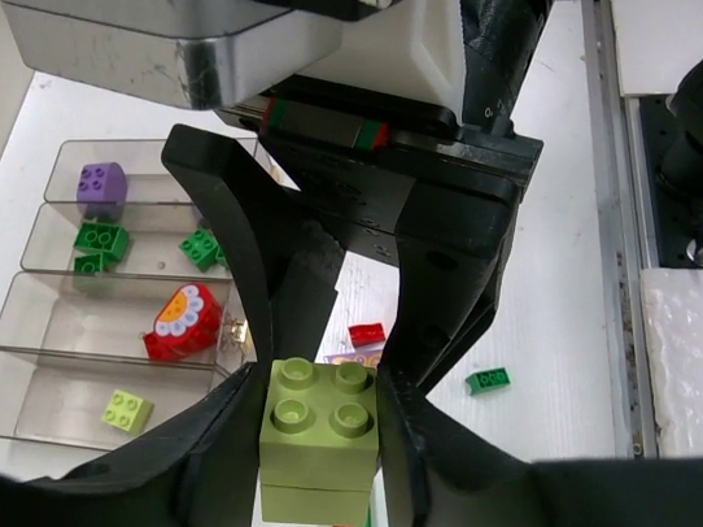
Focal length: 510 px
**To shift a digital zoom from framing the purple brick at (103, 182) to framing the red lego at (362, 334), which horizontal direction must the view pan in the image, left or right?**
right

**If some code reports x(the green brick at (129, 412)) < x(the red lego at (362, 334)) for this photo, which way across the image, left or right, does its x-axis run?**
right

